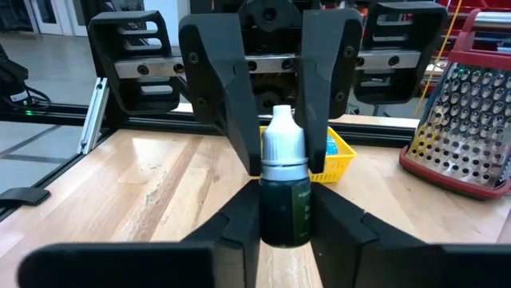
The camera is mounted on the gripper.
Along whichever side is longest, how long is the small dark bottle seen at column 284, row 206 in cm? approximately 5.0 cm
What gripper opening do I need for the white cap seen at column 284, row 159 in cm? approximately 1.4 cm
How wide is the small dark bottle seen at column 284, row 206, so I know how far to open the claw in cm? approximately 1.6 cm
